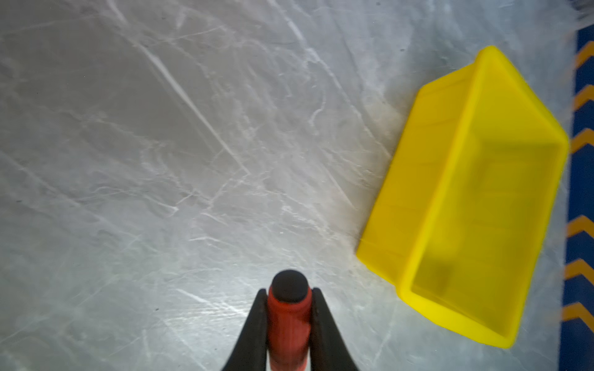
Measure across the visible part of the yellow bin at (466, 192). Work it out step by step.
Physical span ≈ 24.6 cm
Edge pixels: (426, 317), (521, 76)
Apparent span = sqrt((521 - 426)^2 + (317 - 76)^2) = 259 px
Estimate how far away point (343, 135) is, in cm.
23.5
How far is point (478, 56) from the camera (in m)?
0.198
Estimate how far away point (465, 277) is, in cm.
27.6
